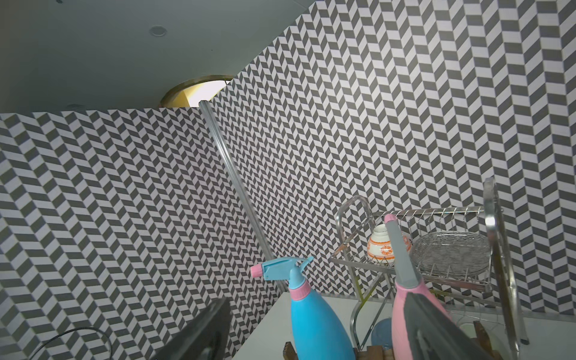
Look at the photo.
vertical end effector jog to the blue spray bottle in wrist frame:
down 20.8 centimeters
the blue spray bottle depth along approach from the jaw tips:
10.0 centimeters
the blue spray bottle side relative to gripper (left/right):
right
